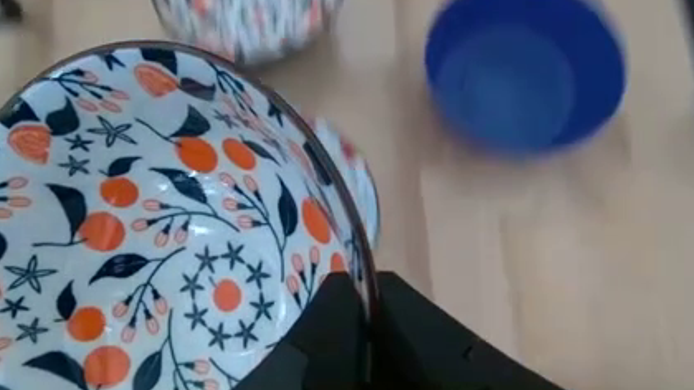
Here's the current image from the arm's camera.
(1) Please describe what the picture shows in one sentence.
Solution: A black gripper is at the rim of a white bowl patterned with orange fruit and dark leaves, with a blue bowl and other patterned dishware on a light wooden surface nearby.
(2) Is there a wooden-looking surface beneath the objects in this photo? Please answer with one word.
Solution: Yes
(3) Report the depth value at the surface at x=600, y=85.
Solution: 35.1 cm
(4) how far away is the white floral mini bowl at pixel x=131, y=220 from the camera in this shot
Solution: 14.9 cm
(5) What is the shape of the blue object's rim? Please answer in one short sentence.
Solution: The rim of the blue object is round.
(6) Which one is closer up, the surface at x=189, y=37 or the surface at x=159, y=52?
Solution: the surface at x=159, y=52
